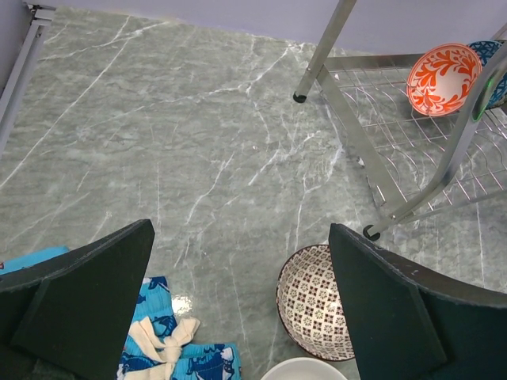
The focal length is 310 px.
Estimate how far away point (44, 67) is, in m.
0.454
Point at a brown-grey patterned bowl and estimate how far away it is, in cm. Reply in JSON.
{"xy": [317, 305], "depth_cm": 36.5}
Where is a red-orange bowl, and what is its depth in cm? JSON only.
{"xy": [443, 77], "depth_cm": 54.0}
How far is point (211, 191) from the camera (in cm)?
41.7
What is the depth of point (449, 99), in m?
0.534
